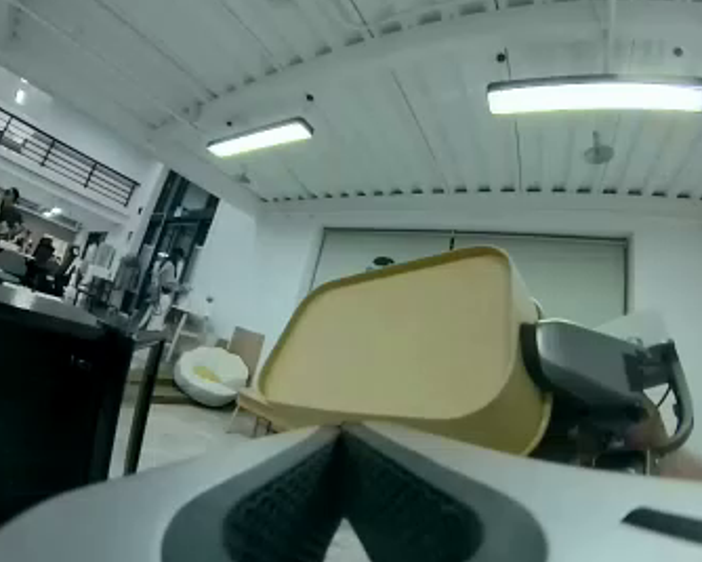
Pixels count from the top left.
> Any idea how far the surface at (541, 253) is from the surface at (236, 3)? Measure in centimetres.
About 323.6 centimetres.
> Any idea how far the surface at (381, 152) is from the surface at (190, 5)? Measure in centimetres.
About 192.0 centimetres.
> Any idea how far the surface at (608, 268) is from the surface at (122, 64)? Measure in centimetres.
About 477.0 centimetres.
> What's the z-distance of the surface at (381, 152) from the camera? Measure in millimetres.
About 2753 millimetres.
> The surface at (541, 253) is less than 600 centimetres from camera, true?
Yes.
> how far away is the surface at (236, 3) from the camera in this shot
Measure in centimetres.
About 141.6 centimetres.
